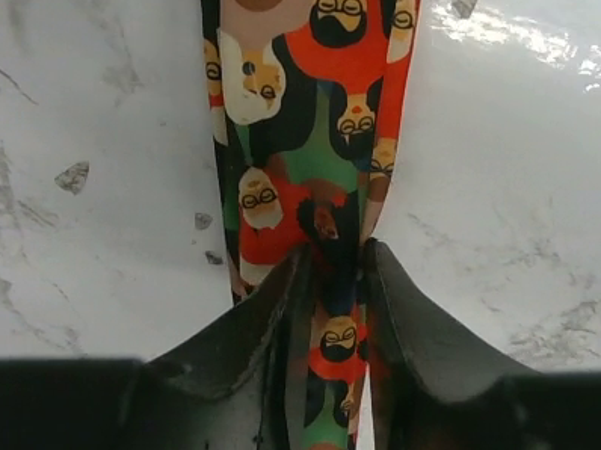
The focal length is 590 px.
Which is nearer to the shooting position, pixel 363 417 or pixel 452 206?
pixel 452 206

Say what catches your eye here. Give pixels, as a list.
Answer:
- tie (313, 44)

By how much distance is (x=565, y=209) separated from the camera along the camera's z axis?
0.489ft

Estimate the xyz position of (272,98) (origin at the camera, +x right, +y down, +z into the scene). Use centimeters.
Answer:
(-0.6, -2.7, 12.4)

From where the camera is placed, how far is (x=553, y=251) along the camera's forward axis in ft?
0.51

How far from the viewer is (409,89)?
13.3 cm

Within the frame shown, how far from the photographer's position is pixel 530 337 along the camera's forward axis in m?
0.17

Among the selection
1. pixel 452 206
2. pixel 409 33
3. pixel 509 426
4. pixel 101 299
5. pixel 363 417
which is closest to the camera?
pixel 509 426

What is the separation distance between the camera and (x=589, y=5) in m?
0.12

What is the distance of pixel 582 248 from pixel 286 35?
99 mm

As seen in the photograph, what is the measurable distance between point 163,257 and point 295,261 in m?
0.05

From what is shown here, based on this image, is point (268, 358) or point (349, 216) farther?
point (349, 216)

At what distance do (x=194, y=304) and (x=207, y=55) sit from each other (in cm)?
7.6

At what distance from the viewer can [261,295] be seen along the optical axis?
10.8 cm

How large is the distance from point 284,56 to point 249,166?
2.7cm

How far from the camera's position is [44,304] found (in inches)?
7.04

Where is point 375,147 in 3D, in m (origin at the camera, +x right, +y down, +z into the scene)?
(0.017, -0.018, 0.136)

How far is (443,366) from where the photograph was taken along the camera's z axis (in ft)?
0.25
